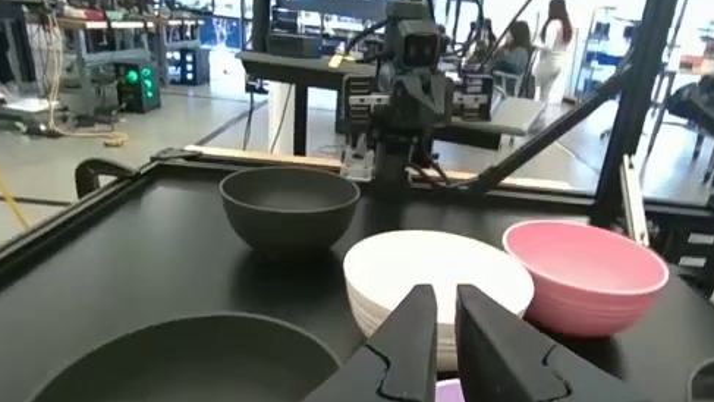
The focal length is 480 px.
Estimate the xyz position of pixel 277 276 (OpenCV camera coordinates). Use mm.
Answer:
(-81, 79, 503)

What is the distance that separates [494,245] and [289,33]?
91.1 cm

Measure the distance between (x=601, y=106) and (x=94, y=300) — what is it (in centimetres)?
70.2

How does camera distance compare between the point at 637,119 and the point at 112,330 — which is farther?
the point at 637,119

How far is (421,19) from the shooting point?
24.13 inches

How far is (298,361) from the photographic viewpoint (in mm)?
291

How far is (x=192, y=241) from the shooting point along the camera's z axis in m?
0.568

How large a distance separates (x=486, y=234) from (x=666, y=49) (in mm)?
401

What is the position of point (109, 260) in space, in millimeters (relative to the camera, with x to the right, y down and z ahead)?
(-255, 62, 513)

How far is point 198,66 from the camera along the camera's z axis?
548.3 centimetres

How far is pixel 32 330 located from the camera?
40.0 cm

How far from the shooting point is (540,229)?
1.616ft

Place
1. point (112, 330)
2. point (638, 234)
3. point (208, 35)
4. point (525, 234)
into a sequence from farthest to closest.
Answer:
point (208, 35) → point (638, 234) → point (525, 234) → point (112, 330)

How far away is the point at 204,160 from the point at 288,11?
2.024 feet

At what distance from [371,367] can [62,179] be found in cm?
340.1

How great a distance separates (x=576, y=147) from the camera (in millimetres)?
3992

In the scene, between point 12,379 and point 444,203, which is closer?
point 12,379

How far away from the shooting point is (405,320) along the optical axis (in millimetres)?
83

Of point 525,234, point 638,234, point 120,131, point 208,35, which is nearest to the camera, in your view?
point 525,234

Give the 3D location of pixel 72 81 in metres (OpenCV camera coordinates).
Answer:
(-2.263, -0.949, 4.063)

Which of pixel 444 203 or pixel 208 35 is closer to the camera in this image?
pixel 444 203

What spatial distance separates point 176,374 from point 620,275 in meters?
0.411

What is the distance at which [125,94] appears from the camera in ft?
15.022
